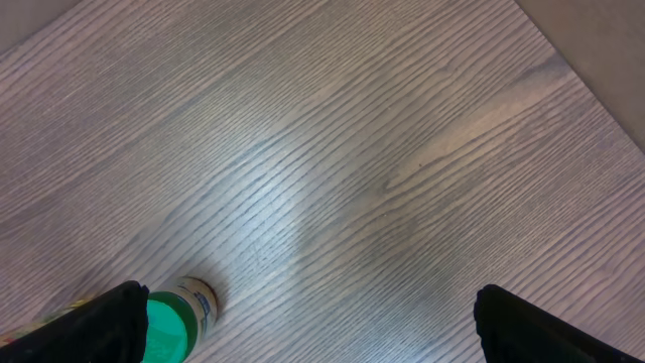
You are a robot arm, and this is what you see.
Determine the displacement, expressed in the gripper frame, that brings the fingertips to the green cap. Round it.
left: 0.12m, then down: 0.15m, then forward: 0.11m
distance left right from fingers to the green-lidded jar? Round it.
left: 0.12m
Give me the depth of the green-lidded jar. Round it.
about 0.27m
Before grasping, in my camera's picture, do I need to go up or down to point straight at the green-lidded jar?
down
